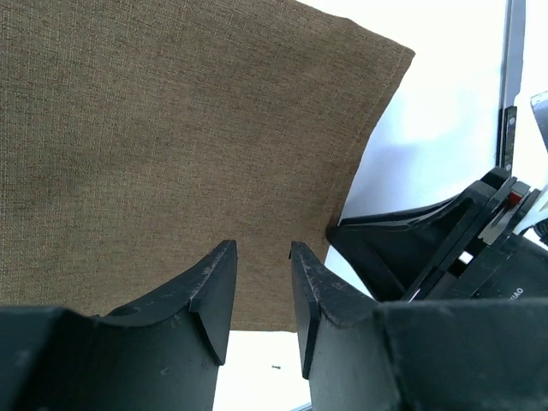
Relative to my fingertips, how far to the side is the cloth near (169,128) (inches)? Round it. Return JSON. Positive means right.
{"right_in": -2}
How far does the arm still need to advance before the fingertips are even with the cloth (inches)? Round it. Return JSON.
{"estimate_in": 3}
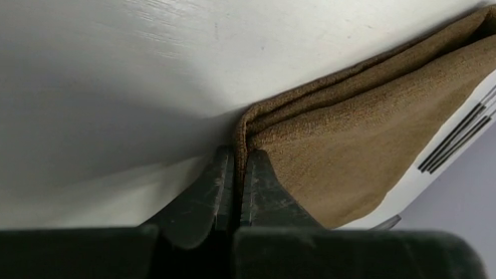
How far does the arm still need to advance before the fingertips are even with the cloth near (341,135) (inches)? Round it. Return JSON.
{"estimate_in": 1}
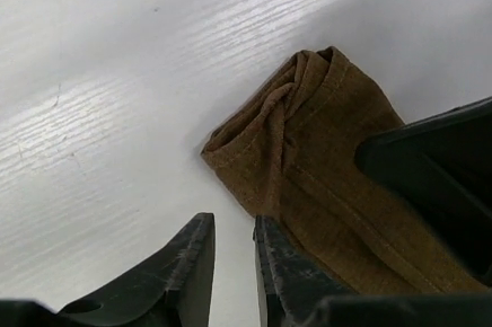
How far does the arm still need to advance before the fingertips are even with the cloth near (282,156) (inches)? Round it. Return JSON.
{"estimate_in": 2}
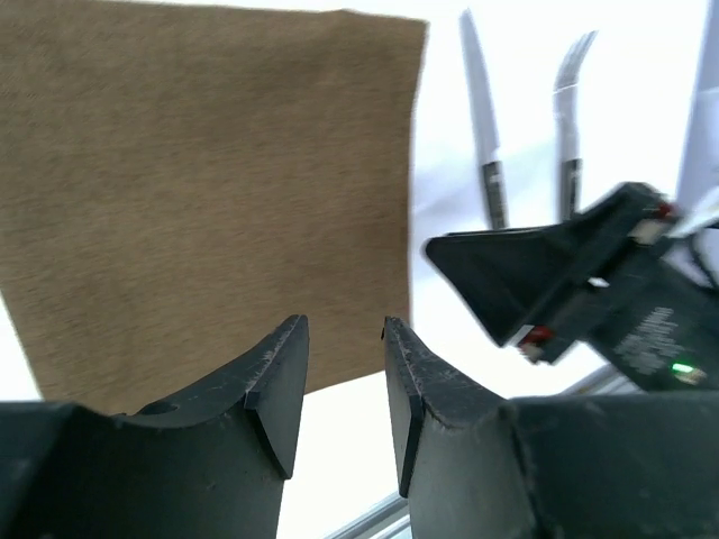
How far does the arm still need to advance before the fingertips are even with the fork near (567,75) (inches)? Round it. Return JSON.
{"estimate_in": 10}
